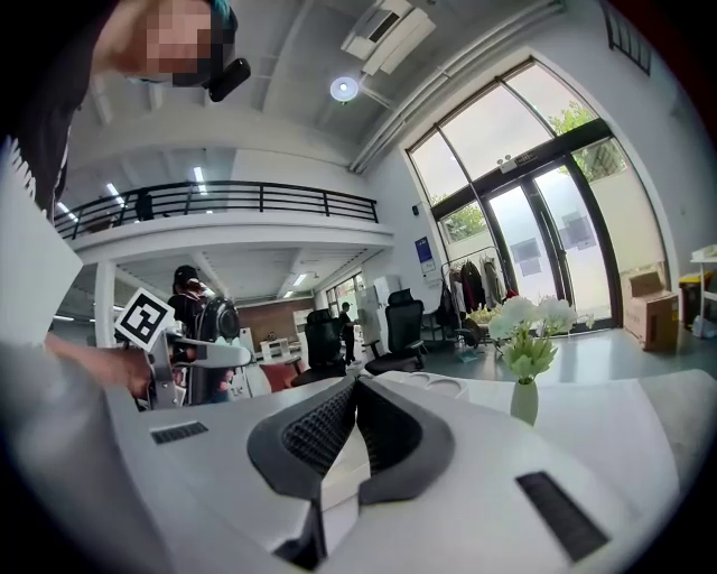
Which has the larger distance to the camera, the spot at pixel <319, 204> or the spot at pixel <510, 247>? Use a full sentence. Checking the spot at pixel <319, 204> against the spot at pixel <510, 247>, the farther from the camera turns out to be the spot at pixel <319, 204>.
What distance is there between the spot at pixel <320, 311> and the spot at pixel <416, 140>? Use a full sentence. Between the spot at pixel <320, 311> and the spot at pixel <416, 140>, the distance is 416 centimeters.
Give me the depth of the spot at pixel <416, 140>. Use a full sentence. The spot at pixel <416, 140> has a depth from the camera of 303 centimeters.
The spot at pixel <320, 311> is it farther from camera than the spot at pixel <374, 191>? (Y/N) N.
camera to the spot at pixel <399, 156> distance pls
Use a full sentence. The range from the camera to the spot at pixel <399, 156> is 320 centimeters.
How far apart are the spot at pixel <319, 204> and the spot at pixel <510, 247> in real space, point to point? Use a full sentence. The distance separating the spot at pixel <319, 204> and the spot at pixel <510, 247> is roughly 342 centimeters.
